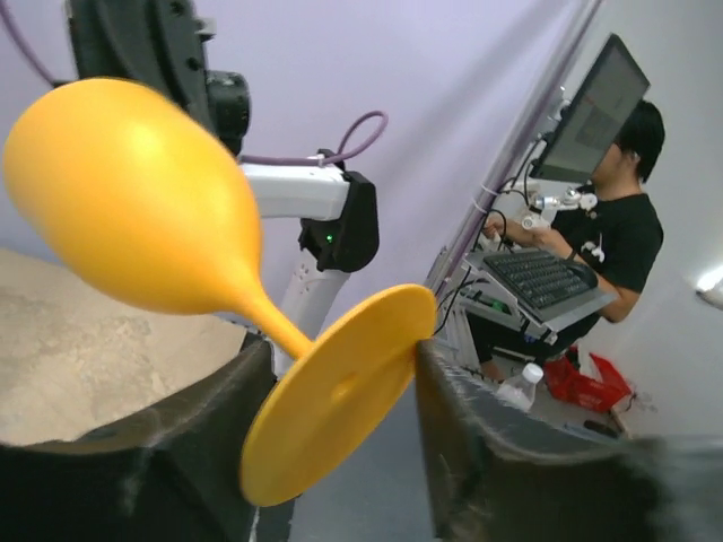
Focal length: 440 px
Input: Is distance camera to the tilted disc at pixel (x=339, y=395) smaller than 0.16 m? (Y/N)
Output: Y
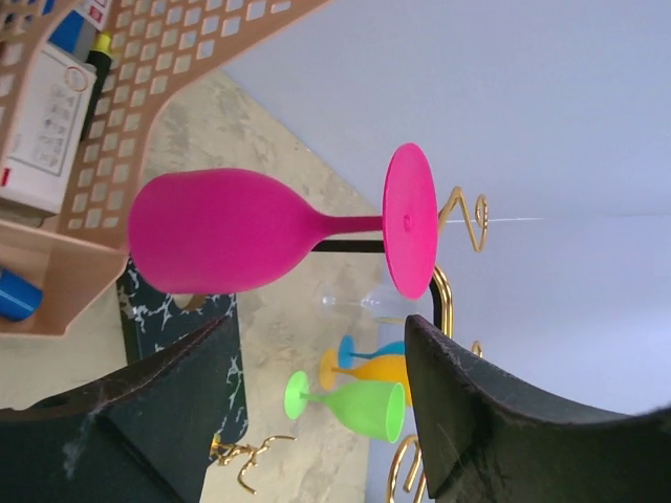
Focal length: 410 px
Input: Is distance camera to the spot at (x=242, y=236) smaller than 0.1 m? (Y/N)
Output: N
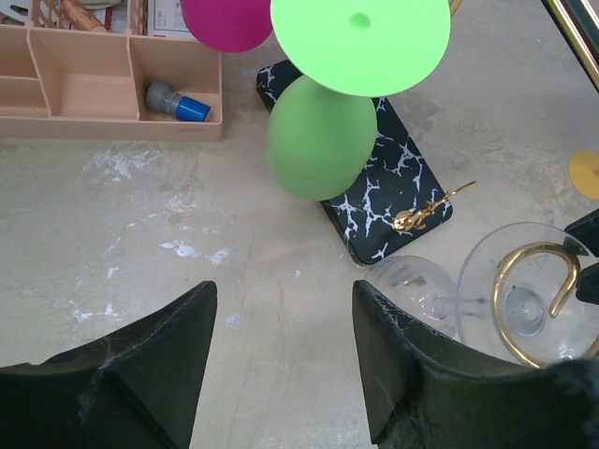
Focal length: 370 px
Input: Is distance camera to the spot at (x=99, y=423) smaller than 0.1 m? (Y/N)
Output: Y
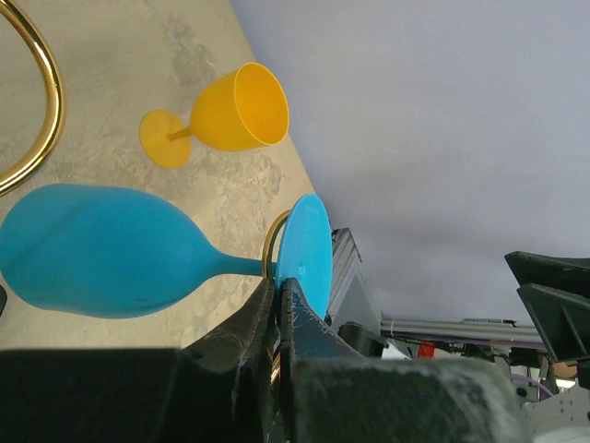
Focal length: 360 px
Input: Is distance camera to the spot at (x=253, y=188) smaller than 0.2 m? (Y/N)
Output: N
